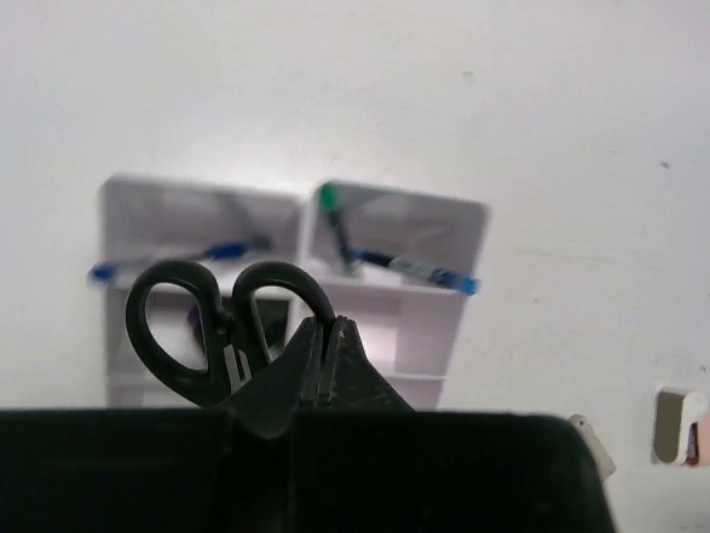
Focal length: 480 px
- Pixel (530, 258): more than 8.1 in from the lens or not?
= Yes.
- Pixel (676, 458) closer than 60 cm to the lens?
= Yes.
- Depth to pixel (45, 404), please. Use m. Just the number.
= 0.315
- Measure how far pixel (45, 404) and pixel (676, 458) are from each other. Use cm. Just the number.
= 48.9
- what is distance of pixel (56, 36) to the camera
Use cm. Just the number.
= 33.8
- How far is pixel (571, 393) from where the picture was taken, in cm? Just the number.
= 40.1
